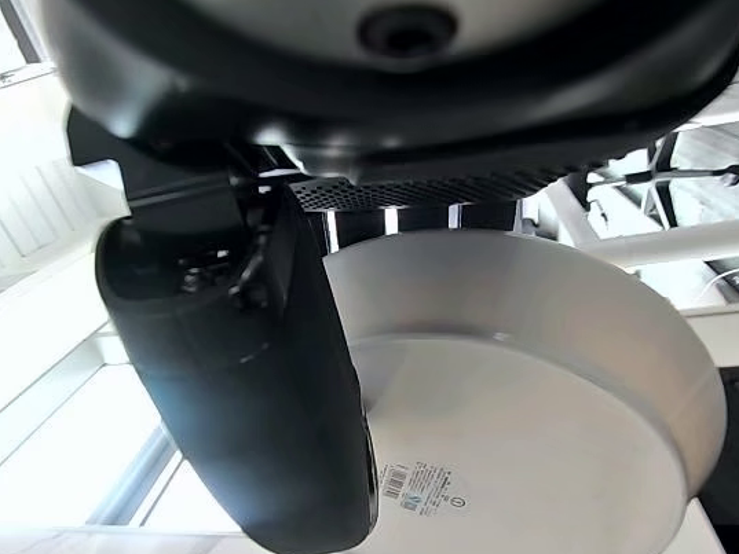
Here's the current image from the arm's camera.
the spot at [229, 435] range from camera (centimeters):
6.5
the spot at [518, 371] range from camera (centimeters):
11.3
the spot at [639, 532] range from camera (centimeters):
13.9
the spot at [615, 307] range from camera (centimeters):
13.1
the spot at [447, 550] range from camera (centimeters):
17.4
